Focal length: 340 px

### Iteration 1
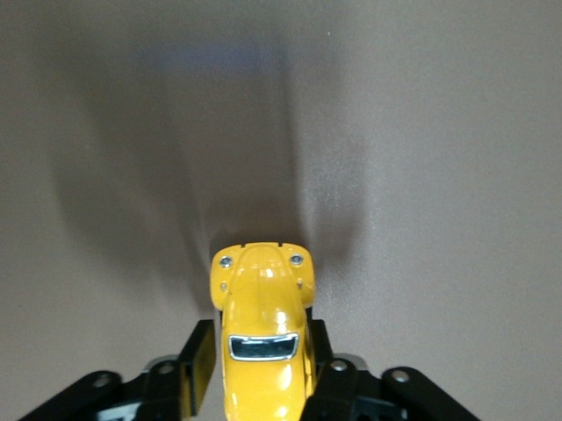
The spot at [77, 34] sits 5.3 inches from the camera.
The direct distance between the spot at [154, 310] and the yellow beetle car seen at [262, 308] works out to 2.7 inches.
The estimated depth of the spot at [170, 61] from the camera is 5.5 inches.

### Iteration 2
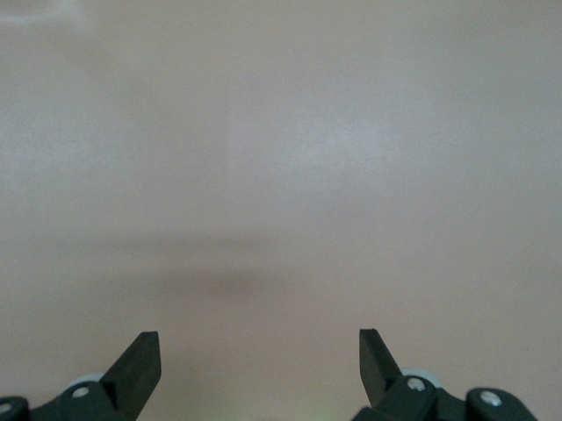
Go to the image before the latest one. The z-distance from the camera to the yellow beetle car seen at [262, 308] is 5.2 inches.
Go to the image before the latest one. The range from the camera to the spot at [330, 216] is 6.2 inches.
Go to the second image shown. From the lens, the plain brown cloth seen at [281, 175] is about 26.3 inches away.
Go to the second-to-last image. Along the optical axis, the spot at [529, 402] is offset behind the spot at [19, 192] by 1.4 inches.
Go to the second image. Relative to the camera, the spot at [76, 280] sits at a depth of 27.4 inches.
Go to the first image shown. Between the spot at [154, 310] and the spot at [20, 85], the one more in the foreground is the spot at [20, 85].
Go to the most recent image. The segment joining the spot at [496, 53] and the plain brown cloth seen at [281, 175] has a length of 18.4 inches.
